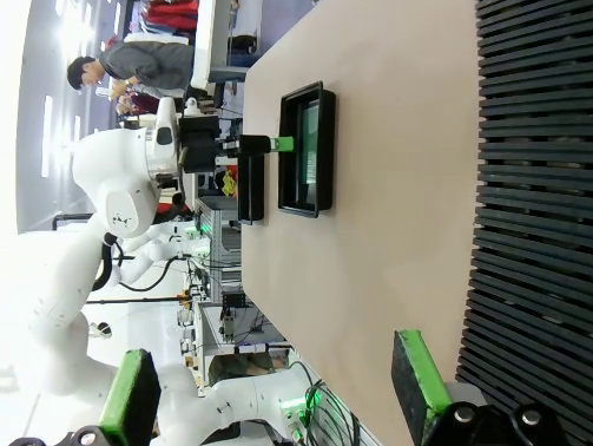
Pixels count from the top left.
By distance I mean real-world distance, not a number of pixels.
[INFO] point (527, 293) / point (533, 32) distance: 174 mm.
[INFO] camera-to-point (533, 32) distance: 234 mm.
[INFO] point (298, 230) depth: 727 mm.
[INFO] depth margin point (10, 155) over point (527, 293): 3392 mm.
[INFO] lens-to-point (217, 341) distance: 3188 mm.
[INFO] distance from camera to point (330, 375): 608 mm.
